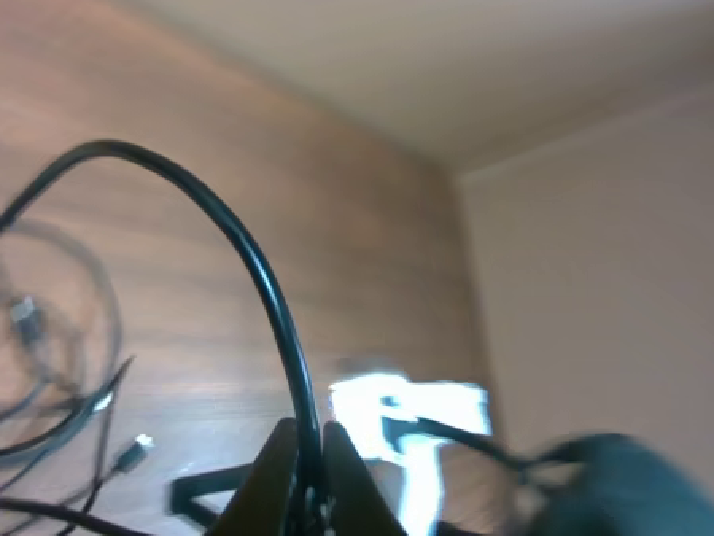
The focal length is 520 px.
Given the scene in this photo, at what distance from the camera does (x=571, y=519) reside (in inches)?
7.85

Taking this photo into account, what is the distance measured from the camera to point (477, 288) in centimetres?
99.7

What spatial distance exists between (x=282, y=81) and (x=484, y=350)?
1.925 feet

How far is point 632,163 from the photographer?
2.854ft

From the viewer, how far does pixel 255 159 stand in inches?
23.57

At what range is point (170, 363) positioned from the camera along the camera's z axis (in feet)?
1.46

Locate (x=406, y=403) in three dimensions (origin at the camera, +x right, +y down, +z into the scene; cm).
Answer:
(2.2, 6.1, 23.6)

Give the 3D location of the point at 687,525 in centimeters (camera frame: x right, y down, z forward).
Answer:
(12.1, 9.5, 19.8)

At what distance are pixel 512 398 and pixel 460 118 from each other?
48.8 cm

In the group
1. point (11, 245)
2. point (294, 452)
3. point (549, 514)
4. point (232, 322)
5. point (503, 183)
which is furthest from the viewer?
point (503, 183)

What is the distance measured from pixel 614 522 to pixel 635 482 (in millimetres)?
26

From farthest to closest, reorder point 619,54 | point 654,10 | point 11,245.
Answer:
point 619,54 → point 654,10 → point 11,245

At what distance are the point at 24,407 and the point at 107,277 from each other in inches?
4.68

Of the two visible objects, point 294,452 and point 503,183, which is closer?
point 294,452

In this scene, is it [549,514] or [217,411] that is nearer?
[549,514]

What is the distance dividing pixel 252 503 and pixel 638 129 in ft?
3.17

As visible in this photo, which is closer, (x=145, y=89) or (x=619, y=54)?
(x=145, y=89)

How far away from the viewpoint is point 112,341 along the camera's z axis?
0.40 metres

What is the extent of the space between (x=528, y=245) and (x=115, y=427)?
2.513ft

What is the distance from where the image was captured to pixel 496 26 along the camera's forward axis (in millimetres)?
641

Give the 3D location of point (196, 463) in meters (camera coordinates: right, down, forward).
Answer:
(-0.140, 0.170, 0.438)

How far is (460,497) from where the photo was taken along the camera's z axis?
764 mm

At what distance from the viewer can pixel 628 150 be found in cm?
87.4
